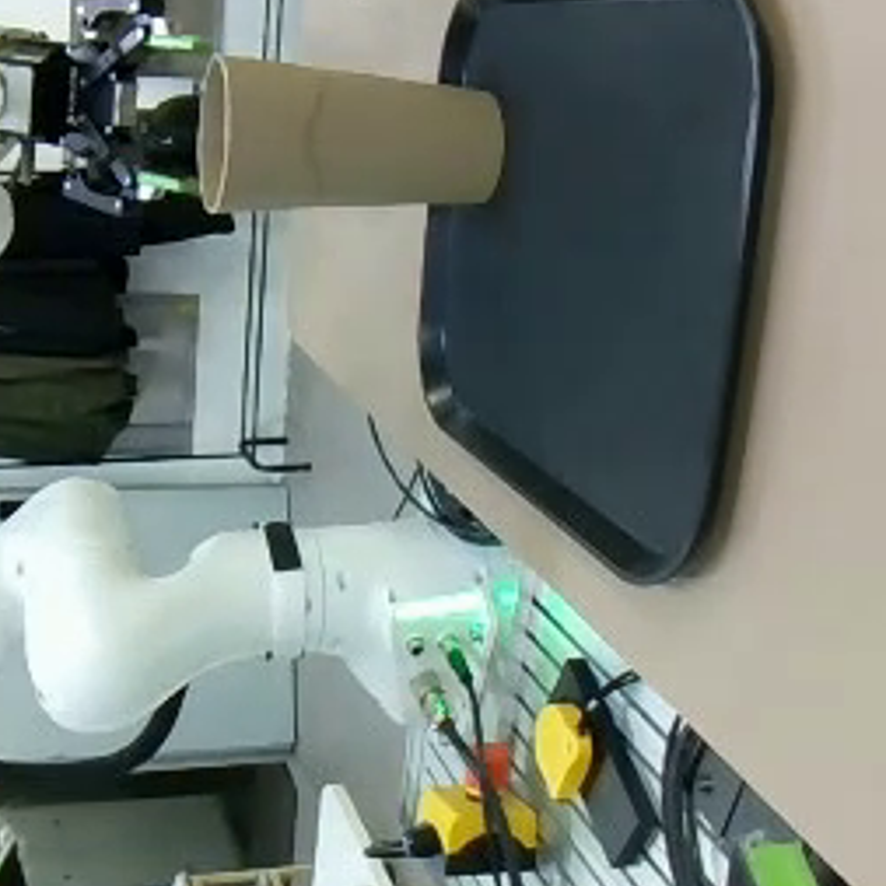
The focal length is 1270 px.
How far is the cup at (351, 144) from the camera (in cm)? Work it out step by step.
Actual size ≈ 7.0 cm
Opposite edges: (351, 75), (351, 204)
Size in the image = 204 - 75 = 129 px
Distance = focal length × actual size / size in the image = 1270 × 7.0 / 129 = 68.9 cm
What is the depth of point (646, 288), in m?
0.535
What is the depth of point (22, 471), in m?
4.374
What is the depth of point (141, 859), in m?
5.281
